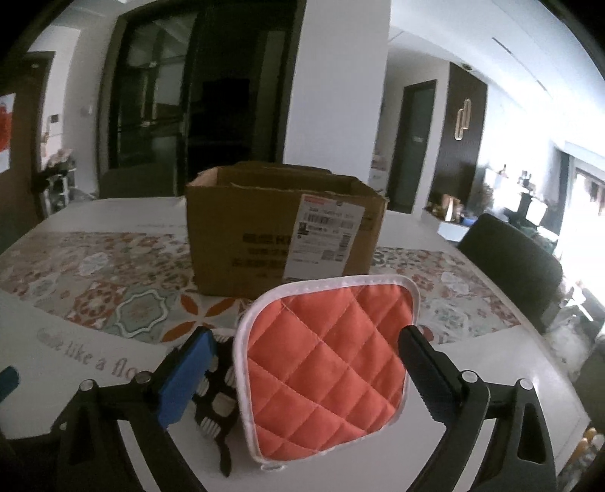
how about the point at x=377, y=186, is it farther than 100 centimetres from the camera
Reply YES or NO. YES.
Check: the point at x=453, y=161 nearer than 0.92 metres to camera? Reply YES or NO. NO.
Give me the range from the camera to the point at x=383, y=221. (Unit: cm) Approx. 67.8 centimetres.
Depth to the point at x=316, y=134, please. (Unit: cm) Approx. 135.5 centimetres.
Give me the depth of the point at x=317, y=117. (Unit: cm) Approx. 129.2 centimetres.
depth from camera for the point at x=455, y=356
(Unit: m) Approx. 0.249 metres.
